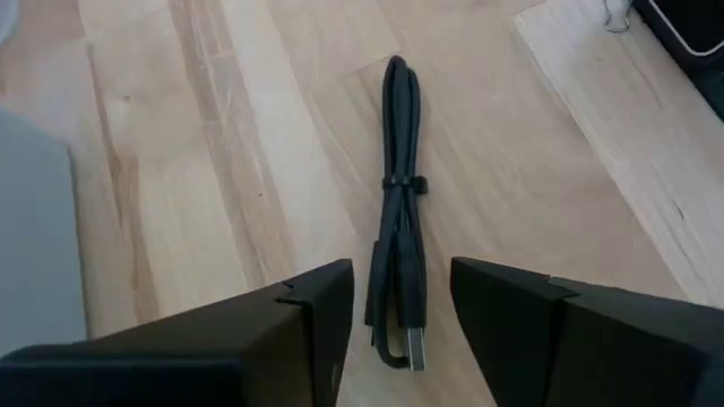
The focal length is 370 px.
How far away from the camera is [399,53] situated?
182 millimetres

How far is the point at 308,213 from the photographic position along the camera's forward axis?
166mm

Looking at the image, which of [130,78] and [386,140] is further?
[130,78]

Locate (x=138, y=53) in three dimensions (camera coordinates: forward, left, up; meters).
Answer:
(0.208, 0.130, 0.088)

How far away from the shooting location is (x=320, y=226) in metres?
0.163

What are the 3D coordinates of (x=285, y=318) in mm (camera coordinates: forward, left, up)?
(58, 13, -17)

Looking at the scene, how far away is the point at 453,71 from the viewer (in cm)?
17.4

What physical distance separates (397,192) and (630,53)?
0.125 metres

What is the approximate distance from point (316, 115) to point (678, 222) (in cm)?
16.1

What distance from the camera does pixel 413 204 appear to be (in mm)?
148

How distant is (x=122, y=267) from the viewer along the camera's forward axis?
0.170 meters

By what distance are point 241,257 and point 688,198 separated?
0.612 ft

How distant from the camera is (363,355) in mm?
144

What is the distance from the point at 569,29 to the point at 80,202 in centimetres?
25.3

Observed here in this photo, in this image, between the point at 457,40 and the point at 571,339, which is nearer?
the point at 571,339

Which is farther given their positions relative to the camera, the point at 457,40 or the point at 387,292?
the point at 457,40

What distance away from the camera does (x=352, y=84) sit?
18.2 cm
